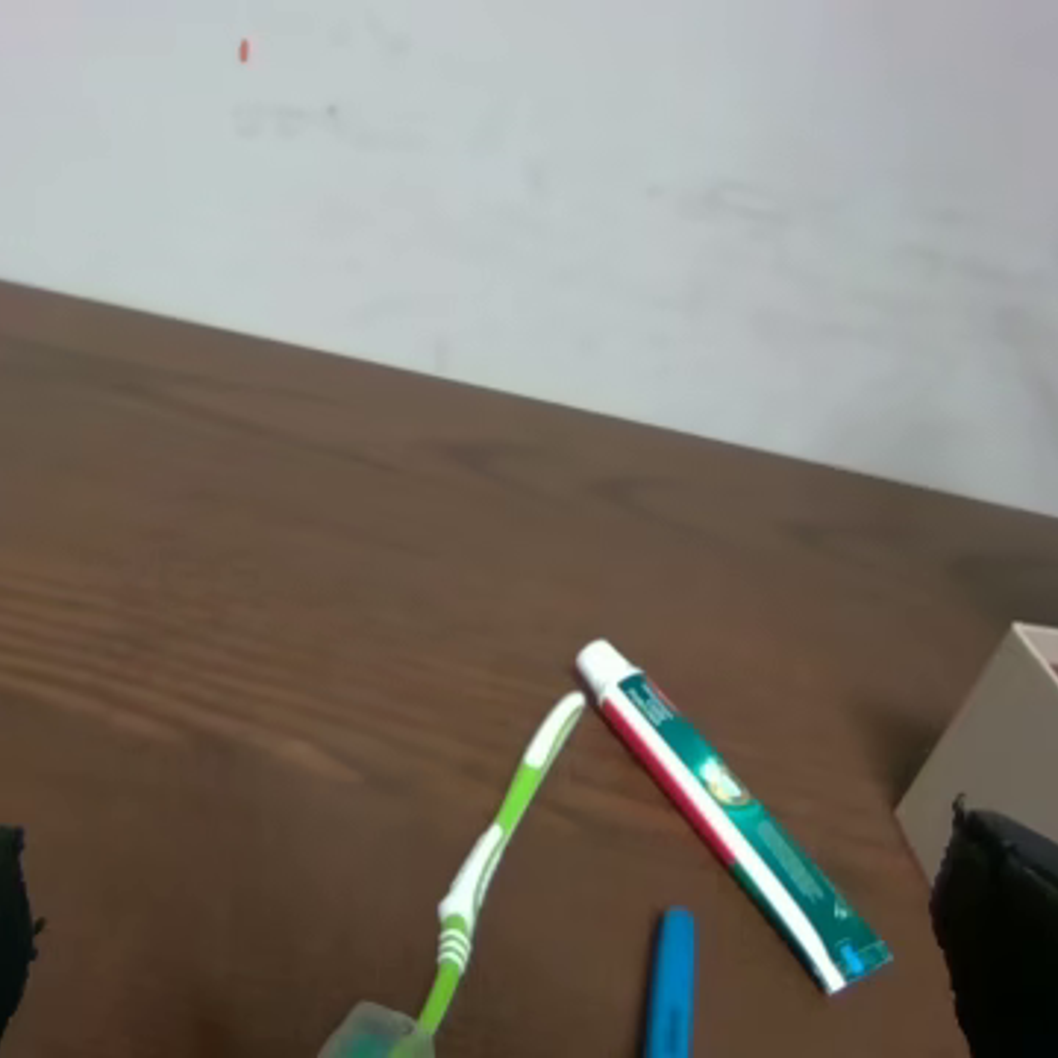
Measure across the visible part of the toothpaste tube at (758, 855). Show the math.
Physical span ≈ 14.3 cm
Opposite edges: (582, 650), (861, 976)
Apparent span = √((861 − 582)² + (976 − 650)²) = 429 px
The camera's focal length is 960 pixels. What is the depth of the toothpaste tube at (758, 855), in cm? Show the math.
Depth = focal length × physical span / apparent span = 960 × 14.3 / 429 = 32.0 cm
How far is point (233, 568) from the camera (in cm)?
40.8
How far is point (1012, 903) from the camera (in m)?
0.082
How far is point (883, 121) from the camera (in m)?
0.520
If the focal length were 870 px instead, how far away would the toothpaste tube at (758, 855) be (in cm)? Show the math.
Depth = focal length × physical span / apparent span = 870 × 14.3 / 429 = 29.0 cm
